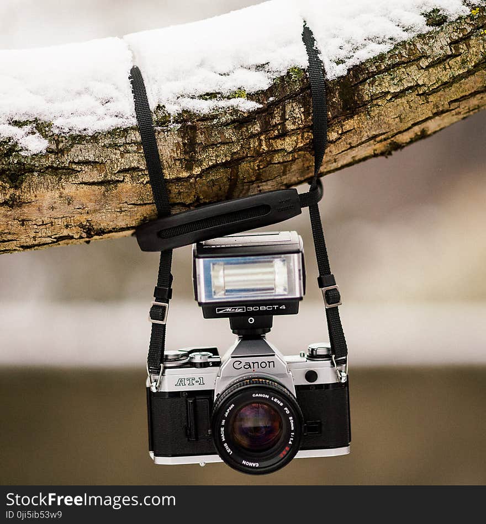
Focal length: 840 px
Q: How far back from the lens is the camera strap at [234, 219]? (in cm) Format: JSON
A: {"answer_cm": 53.3}
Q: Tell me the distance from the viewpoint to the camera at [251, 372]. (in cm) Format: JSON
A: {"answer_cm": 57.1}
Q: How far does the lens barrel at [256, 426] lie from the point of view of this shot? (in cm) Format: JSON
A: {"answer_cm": 57.6}
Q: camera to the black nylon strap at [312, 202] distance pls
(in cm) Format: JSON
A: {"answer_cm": 55.7}
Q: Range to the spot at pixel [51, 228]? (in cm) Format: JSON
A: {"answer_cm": 52.9}
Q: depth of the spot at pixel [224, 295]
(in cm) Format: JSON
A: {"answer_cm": 55.8}
